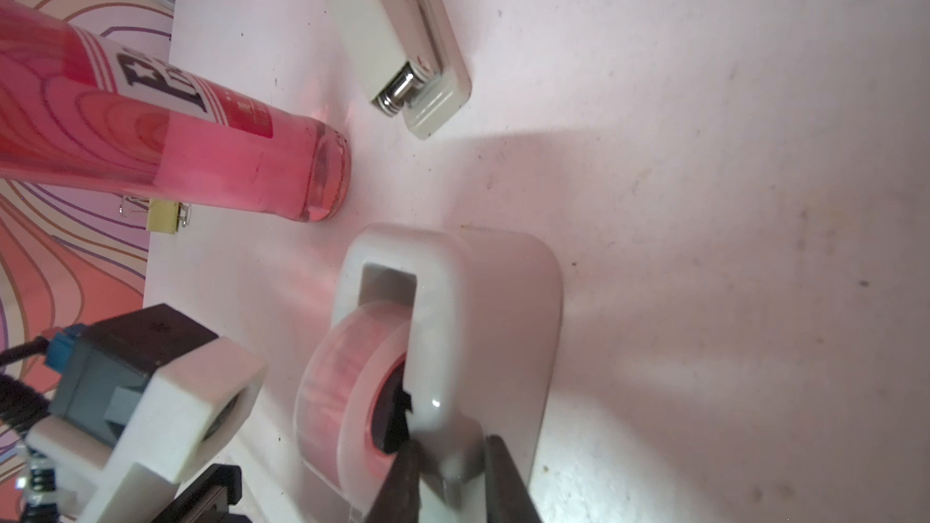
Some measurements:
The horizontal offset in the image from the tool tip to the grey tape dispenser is 0.9 centimeters to the right.
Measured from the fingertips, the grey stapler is 12.9 centimeters away.
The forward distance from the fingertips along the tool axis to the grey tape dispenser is 1.7 centimeters.
